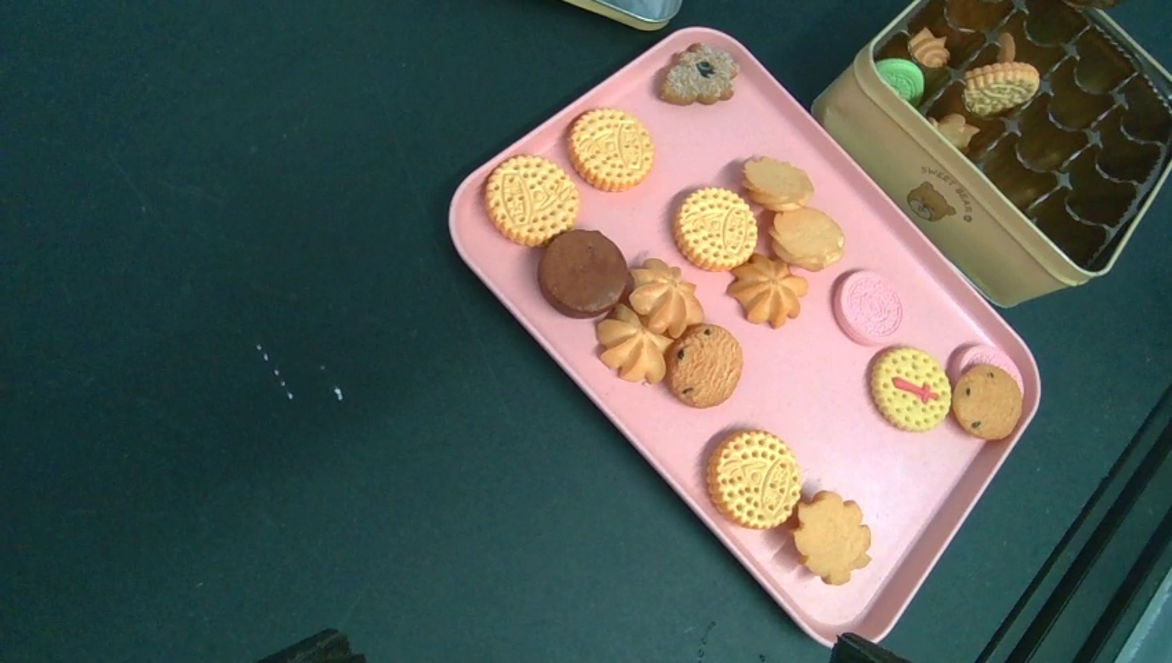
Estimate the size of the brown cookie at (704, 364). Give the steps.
Actual span ≈ 4.1 cm
Edges: (704, 325), (704, 406)
Span in pixels = 406 − 325 = 81 px
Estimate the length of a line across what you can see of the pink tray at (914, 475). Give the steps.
Actual span ≈ 30.5 cm
Edges: (563, 110), (955, 530)
Span in pixels = √((955 − 563)² + (530 − 110)²) = 575 px
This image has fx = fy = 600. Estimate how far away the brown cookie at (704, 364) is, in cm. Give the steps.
Distance from the camera = focal length × actual span ÷ span in pixels = 600 × 4.1 ÷ 81 = 30.4 cm
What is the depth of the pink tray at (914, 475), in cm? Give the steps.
Distance from the camera = focal length × actual span ÷ span in pixels = 600 × 30.5 ÷ 575 = 31.8 cm
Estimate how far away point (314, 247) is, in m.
0.286
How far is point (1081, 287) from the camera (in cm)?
39.1
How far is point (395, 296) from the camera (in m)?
0.289
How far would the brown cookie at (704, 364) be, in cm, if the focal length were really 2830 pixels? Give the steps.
Distance from the camera = focal length × actual span ÷ span in pixels = 2830 × 4.1 ÷ 81 = 143.2 cm
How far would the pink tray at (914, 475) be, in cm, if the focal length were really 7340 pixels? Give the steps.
Distance from the camera = focal length × actual span ÷ span in pixels = 7340 × 30.5 ÷ 575 = 389.3 cm
